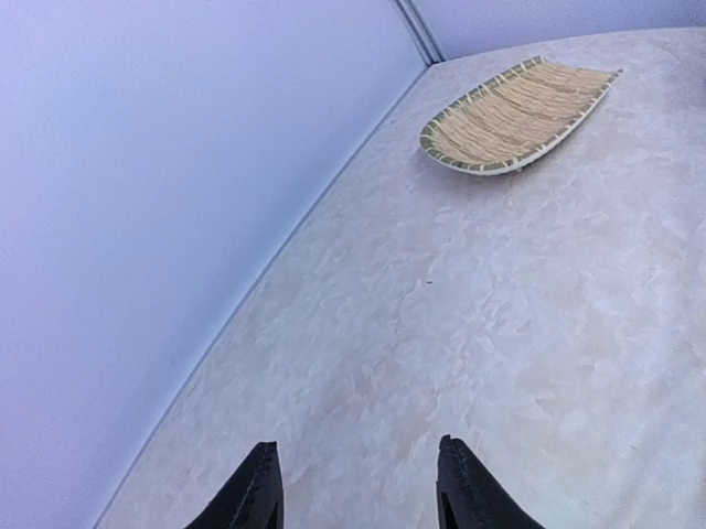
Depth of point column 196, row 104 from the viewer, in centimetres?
About 41.0 cm.

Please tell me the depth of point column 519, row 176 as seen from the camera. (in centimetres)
About 32.9 cm.

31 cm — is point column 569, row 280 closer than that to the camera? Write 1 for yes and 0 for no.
1

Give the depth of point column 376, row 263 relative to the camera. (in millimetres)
About 359 mm.

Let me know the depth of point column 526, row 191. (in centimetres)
About 31.2 cm.

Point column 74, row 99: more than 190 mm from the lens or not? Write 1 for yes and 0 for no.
1

